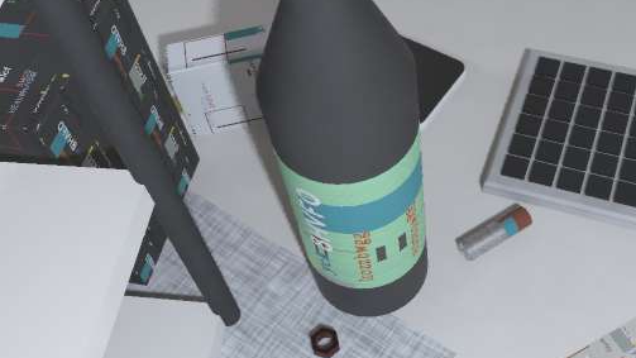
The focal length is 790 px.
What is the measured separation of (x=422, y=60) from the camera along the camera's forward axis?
610mm

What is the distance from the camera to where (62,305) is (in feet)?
1.156

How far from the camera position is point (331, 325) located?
50.3 cm

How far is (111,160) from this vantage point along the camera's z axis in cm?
47.5

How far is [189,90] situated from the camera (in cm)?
56.7

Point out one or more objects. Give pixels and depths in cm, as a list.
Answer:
- box (218, 79): 56.2 cm
- nut (321, 335): 49.6 cm

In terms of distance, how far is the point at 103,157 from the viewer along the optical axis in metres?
0.465

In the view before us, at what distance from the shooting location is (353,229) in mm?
415

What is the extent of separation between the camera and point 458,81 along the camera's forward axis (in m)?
0.595
